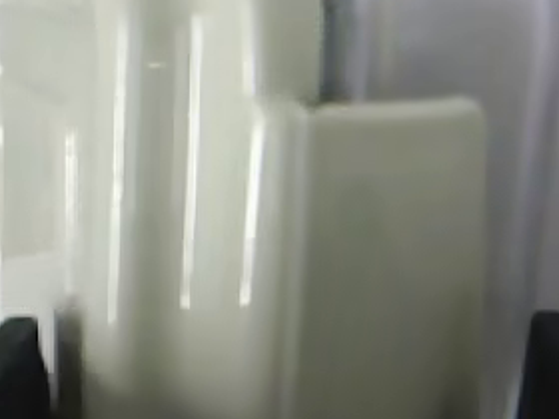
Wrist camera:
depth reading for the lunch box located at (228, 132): 8.2 cm
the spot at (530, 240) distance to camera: 12.3 cm
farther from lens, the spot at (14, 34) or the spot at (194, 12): the spot at (14, 34)
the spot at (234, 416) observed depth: 8.7 cm
